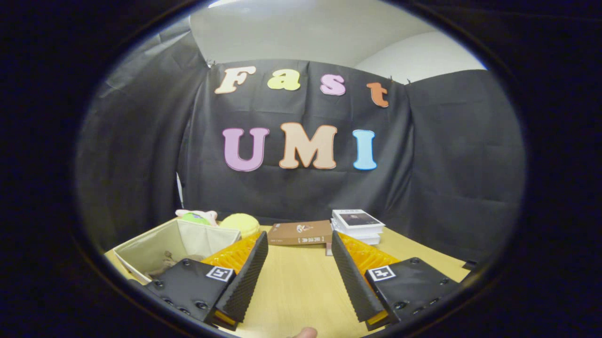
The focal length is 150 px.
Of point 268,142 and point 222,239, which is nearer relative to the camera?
point 222,239

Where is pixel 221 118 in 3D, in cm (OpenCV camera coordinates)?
(-54.8, -42.7, 84.6)

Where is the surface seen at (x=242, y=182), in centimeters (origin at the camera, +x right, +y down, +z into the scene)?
(-39.1, 5.8, 92.5)

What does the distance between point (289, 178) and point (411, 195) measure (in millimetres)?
971

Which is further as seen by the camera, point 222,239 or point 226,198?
point 226,198

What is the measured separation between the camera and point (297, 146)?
0.948 metres

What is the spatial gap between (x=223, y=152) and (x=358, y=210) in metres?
0.908

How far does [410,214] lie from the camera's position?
983 millimetres

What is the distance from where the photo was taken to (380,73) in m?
1.234

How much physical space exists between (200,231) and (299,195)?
2.344 feet

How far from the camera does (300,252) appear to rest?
518 millimetres

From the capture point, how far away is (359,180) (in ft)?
3.356

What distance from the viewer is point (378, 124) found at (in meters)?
1.013

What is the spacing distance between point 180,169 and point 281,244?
864 mm

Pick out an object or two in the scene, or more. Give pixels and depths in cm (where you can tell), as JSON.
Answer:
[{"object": "wooden table", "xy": [301, 286], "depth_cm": 31.9}, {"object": "yellow round cushion", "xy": [240, 223], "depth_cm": 54.1}, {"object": "open beige fabric storage box", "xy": [170, 244]}, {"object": "brown book", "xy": [301, 232], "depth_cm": 60.0}, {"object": "soft toy", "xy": [196, 216], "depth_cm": 49.1}]

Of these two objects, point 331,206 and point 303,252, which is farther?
point 331,206

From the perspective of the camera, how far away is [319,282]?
1.110 feet

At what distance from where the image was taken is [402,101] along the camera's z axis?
995mm
